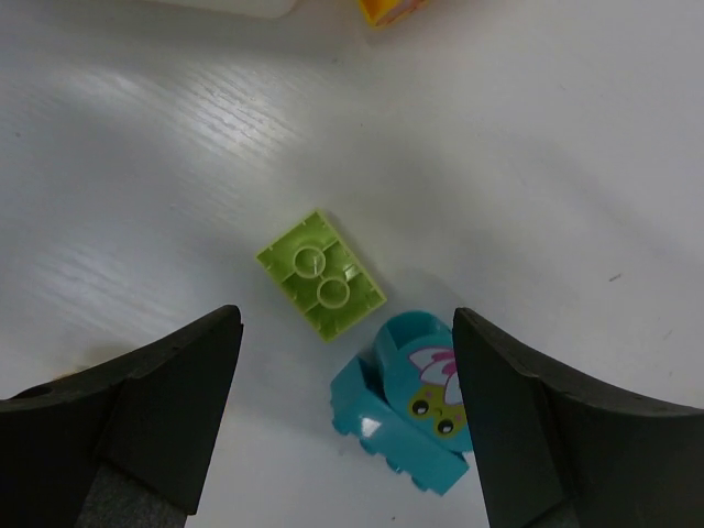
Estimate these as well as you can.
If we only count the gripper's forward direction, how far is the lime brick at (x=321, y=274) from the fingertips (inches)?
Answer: 1.0 inches
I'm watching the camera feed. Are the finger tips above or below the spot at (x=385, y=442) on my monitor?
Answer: above
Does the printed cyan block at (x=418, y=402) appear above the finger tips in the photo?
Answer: no
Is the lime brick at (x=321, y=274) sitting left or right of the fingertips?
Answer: left
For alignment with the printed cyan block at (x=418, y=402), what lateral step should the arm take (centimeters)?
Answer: 2.9 centimeters right
